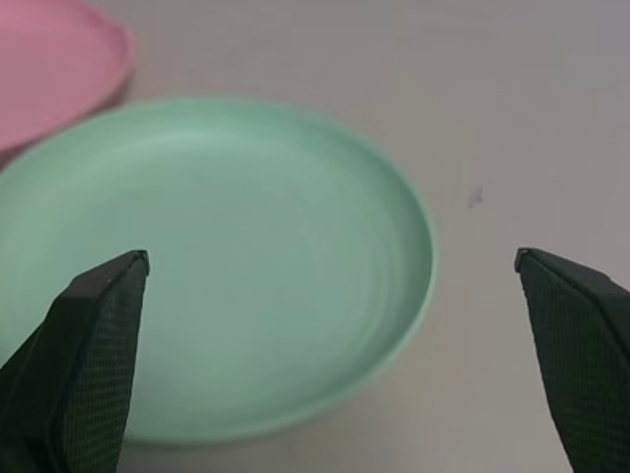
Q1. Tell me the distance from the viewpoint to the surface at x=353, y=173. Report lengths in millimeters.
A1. Around 300 mm

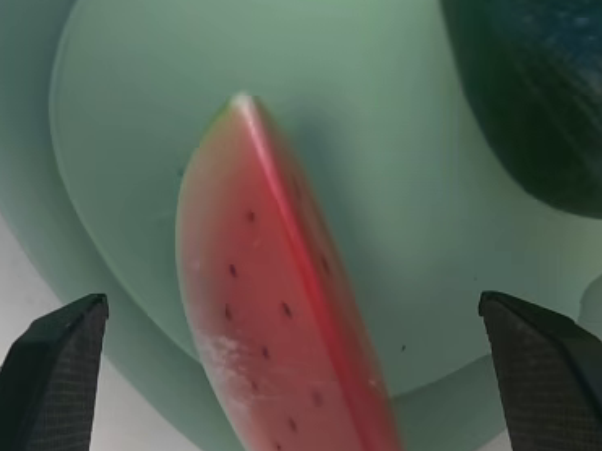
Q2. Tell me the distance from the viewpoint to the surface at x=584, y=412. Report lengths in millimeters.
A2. Around 89 mm

